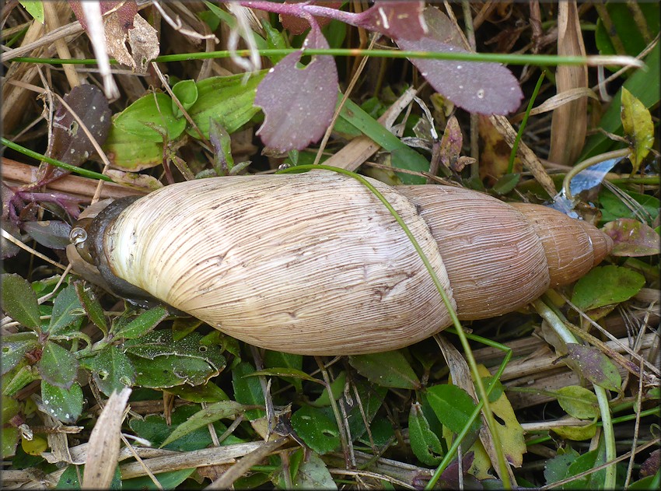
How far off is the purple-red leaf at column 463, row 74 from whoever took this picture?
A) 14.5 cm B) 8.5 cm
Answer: B) 8.5 cm
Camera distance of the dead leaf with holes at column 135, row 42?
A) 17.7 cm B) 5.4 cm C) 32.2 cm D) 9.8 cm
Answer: D) 9.8 cm
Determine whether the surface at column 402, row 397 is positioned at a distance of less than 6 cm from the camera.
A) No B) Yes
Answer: A) No
